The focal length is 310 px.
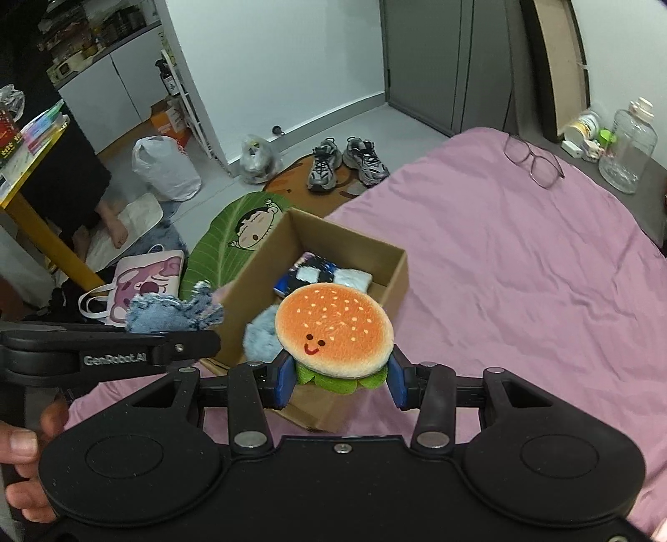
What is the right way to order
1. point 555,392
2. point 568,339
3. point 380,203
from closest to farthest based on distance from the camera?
1. point 555,392
2. point 568,339
3. point 380,203

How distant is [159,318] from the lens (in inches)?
6.53

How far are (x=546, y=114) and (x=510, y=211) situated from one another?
0.388 meters

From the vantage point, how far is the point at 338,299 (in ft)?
0.445

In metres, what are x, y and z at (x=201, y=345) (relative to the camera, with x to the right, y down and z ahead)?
(-0.078, 0.039, 0.157)

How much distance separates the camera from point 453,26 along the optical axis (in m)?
0.885

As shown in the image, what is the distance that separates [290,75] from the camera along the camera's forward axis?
1.129 meters

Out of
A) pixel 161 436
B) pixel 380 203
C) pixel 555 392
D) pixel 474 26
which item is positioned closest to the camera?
pixel 161 436

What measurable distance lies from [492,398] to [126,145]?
8.211 ft

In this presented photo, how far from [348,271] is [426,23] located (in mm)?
1268

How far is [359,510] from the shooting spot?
0.129 feet

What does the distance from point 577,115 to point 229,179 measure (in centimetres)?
137.3

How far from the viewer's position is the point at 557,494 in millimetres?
34

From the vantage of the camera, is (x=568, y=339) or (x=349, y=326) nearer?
(x=349, y=326)

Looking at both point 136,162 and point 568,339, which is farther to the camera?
point 136,162

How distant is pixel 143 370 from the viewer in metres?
0.117

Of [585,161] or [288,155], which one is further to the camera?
[288,155]

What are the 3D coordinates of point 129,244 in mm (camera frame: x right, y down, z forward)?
(-953, -135, 1149)

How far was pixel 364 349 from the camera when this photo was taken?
12.0 cm

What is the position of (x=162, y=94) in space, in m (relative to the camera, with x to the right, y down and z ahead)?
(-1.290, -1.296, 1.680)

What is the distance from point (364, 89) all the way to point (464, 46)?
0.609 meters

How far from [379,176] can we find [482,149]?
0.620 m

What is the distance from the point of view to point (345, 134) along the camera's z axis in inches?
55.18
